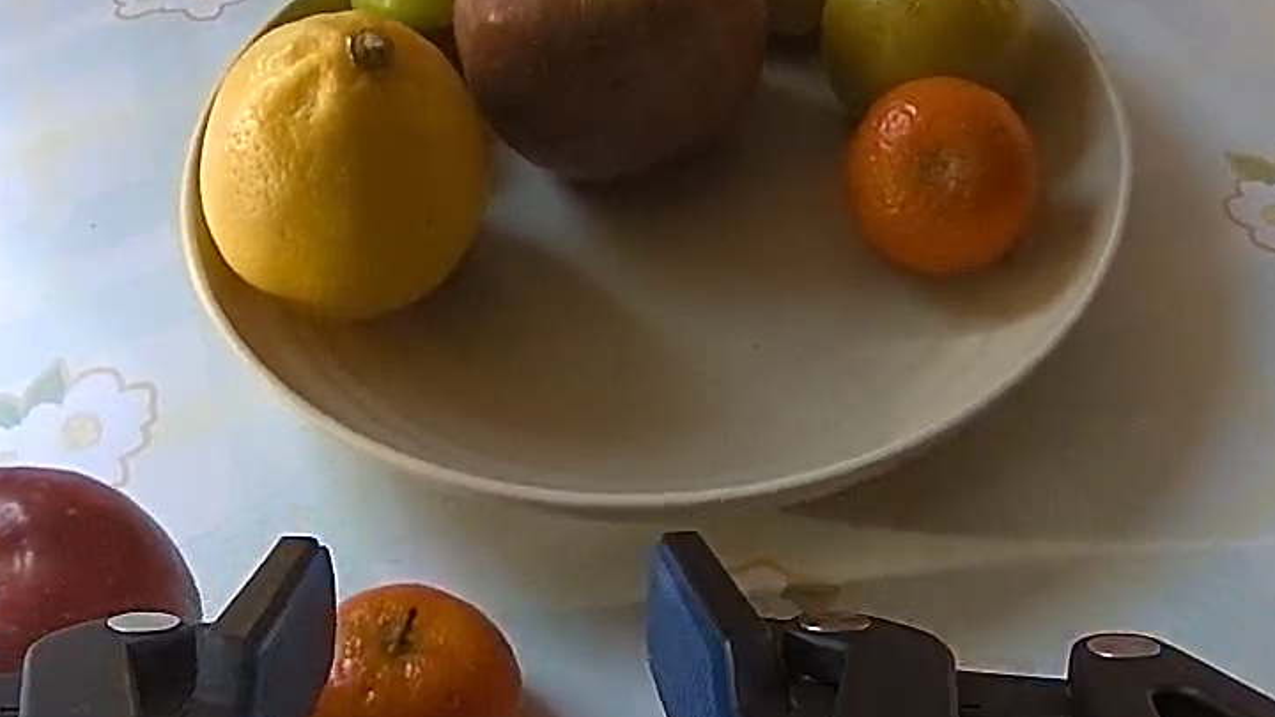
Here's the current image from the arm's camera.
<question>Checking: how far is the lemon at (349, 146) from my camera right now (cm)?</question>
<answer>22.6</answer>
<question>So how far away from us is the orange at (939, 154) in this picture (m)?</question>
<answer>0.235</answer>
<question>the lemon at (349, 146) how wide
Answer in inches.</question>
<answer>2.1</answer>
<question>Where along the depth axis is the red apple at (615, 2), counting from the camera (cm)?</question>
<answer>24.5</answer>
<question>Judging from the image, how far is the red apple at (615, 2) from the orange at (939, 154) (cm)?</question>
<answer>6.7</answer>
